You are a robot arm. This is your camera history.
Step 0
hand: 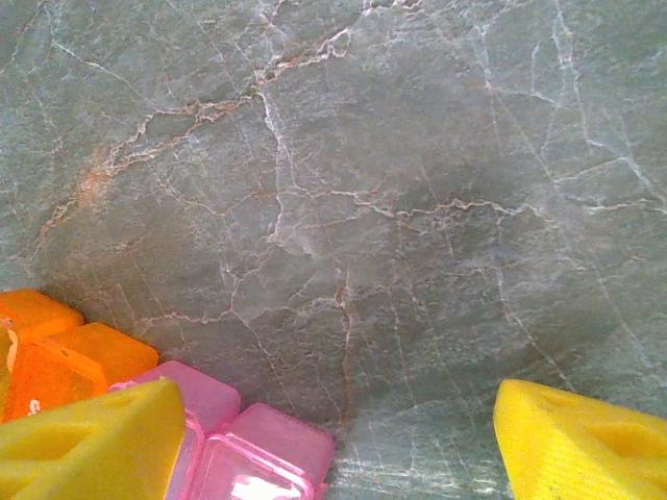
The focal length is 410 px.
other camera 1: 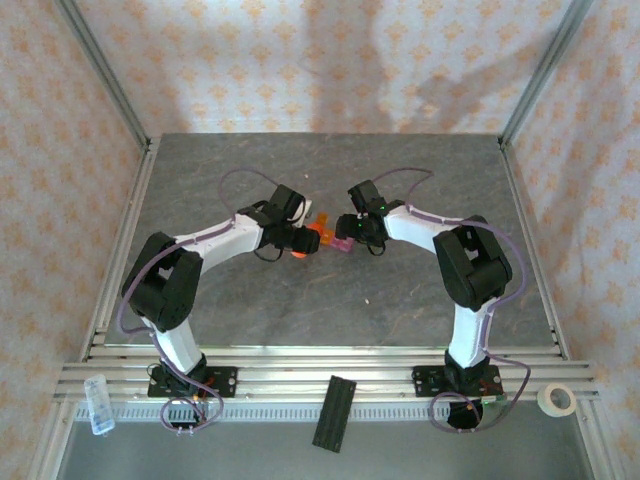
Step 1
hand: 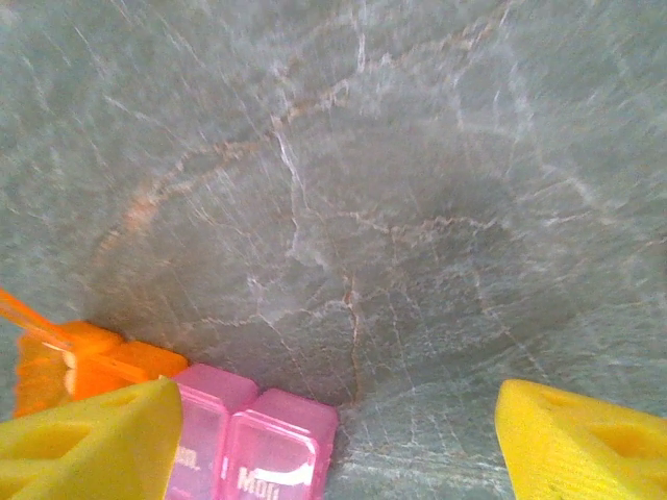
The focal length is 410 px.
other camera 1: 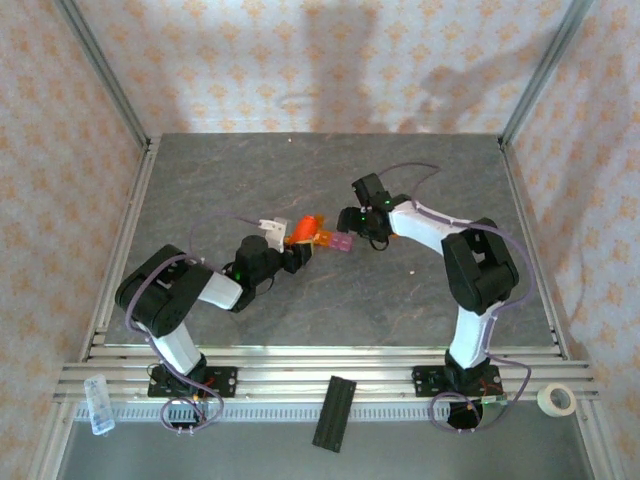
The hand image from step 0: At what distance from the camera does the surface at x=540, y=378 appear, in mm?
94 mm
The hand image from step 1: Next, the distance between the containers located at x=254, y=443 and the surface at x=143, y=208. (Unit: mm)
91 mm
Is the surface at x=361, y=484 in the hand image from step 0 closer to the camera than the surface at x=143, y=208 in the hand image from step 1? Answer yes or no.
yes
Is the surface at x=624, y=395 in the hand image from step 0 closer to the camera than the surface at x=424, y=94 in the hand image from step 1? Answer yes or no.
yes
